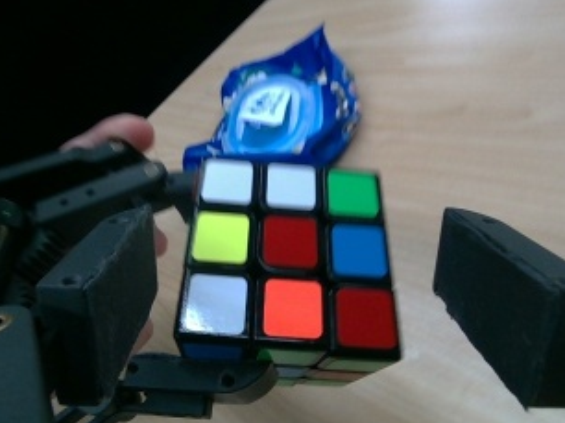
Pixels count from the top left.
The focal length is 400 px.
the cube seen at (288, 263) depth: 4 in
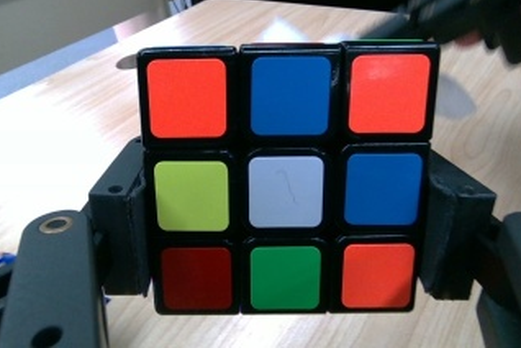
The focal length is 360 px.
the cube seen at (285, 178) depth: 3 in
